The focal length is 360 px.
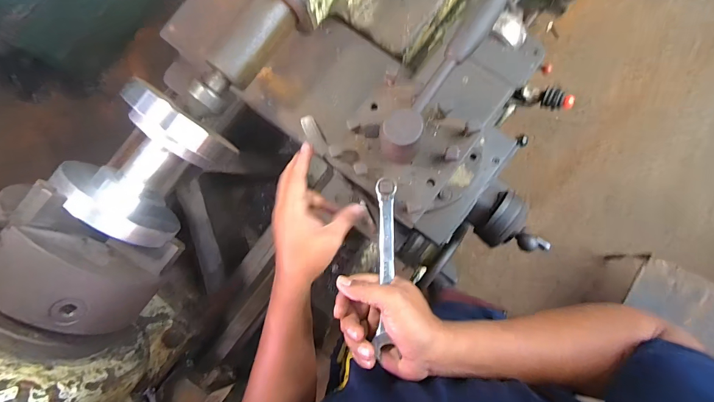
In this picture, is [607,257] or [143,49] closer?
[607,257]

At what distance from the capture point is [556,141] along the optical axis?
153.3 centimetres

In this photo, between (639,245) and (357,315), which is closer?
(357,315)

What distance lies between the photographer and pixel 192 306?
0.80m

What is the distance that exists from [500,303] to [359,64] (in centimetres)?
127.9

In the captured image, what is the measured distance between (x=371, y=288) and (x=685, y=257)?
1725 millimetres

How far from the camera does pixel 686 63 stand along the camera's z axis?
1521mm

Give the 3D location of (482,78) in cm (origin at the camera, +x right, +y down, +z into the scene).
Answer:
(19.6, -19.1, 55.4)

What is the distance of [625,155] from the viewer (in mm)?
1529

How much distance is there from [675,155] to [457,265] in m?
1.02

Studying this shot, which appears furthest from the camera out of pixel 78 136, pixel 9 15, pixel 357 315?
pixel 78 136

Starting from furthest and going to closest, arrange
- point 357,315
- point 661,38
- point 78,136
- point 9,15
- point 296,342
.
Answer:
point 78,136, point 661,38, point 9,15, point 296,342, point 357,315

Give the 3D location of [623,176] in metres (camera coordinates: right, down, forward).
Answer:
(1.141, -0.103, 1.525)

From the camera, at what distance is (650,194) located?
149.9 cm

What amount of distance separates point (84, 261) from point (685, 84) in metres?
2.11

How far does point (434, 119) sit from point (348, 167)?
11.8 centimetres

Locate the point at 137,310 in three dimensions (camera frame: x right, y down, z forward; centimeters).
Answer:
(-31.9, 15.9, 51.7)

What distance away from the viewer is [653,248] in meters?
1.45

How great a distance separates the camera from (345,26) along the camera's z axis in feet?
2.16

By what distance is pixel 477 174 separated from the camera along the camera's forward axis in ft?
1.96

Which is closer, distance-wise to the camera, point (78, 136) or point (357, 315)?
point (357, 315)

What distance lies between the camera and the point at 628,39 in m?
1.54

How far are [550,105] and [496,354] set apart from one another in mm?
448
